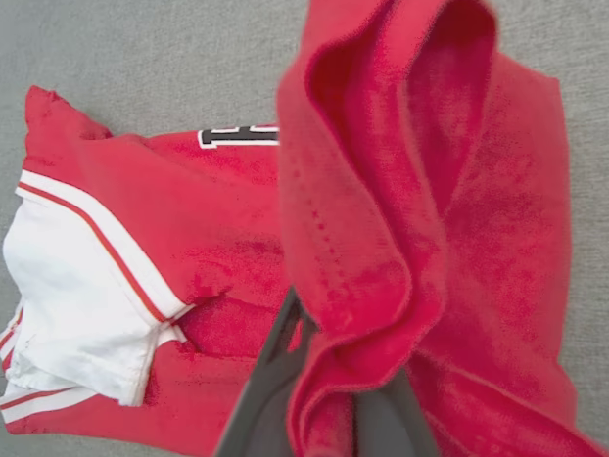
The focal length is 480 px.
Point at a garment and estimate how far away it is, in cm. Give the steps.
Pixel: (143, 244)
Edge pixels: (118, 436), (166, 135)
Apparent span = √((166 − 118)² + (436 − 135)²) = 305 px
Real span ≈ 16.1 cm
Distance = focal length × real span / apparent span = 480 × 16.1 / 305 = 25.3 cm
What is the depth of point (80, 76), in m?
0.341
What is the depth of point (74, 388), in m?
0.263
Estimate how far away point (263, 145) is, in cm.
21.8
